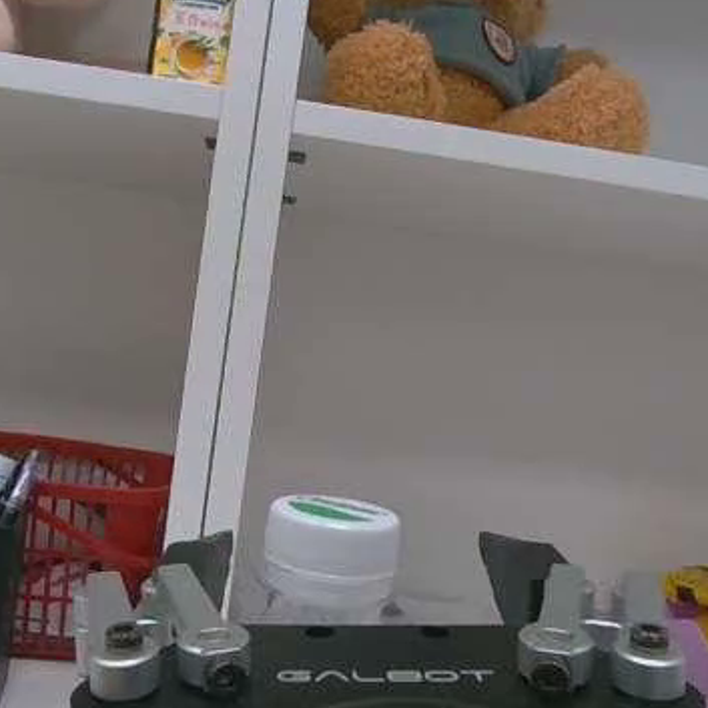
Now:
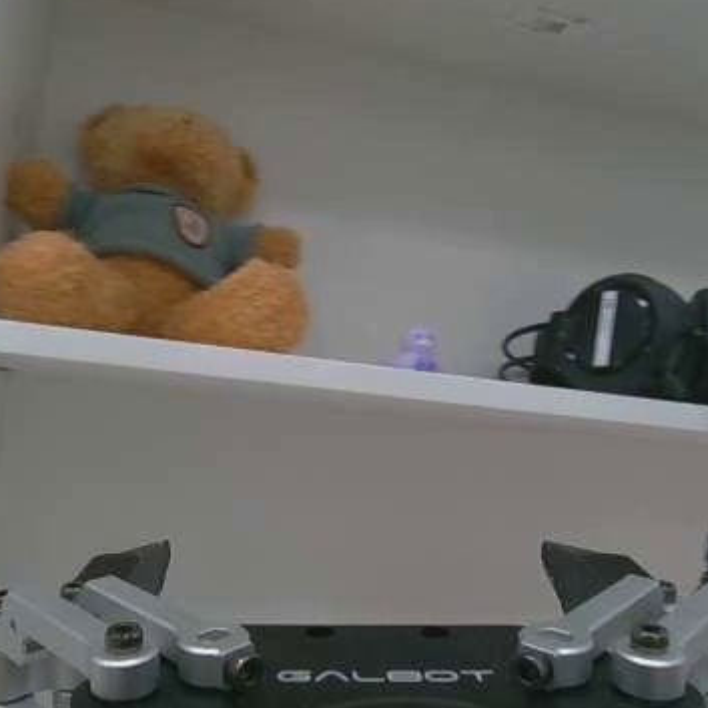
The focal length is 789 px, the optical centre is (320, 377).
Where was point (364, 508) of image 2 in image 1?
[639, 367]
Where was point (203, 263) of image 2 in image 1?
[512, 80]
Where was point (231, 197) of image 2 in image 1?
[527, 20]
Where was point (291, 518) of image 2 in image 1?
[563, 373]
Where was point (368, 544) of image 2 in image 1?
[641, 406]
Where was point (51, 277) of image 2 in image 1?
[398, 67]
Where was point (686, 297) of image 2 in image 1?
out of view
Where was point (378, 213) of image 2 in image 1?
[670, 47]
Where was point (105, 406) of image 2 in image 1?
[378, 247]
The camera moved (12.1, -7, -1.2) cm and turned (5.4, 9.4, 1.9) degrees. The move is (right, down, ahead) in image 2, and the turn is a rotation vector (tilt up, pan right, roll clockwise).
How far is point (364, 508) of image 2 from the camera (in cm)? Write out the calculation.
In image 1: (639, 367)
Lens distortion: small
Corrected for the turn = (639, 367) rotated by (-5.4, -9.4, -1.9) degrees = (498, 432)
Disparity in x = 498 − 364 = 134 px
Pixels from centre = 498 − 320 = 178 px
Depth = (focal length × move right − pixels from centre × move ahead) ÷ disparity = (789 × 12.1 − 178 × (-1.2)) ÷ 134 = (9546.9 − (-213.6)) ÷ 134 = 9760.5 ÷ 134 = 72.8 cm
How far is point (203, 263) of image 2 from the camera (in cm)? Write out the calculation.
In image 1: (512, 80)
Lens distortion: small
Corrected for the turn = (512, 80) rotated by (-5.4, -9.4, -1.9) degrees = (367, 165)
Disparity in x = 367 − 203 = 164 px
Pixels from centre = 367 − 320 = 47 px
Depth = (focal length × move right − pixels from centre × move ahead) ÷ disparity = (789 × 12.1 − 47 × (-1.2)) ÷ 164 = (9546.9 − (-56.4)) ÷ 164 = 9603.3 ÷ 164 = 58.6 cm
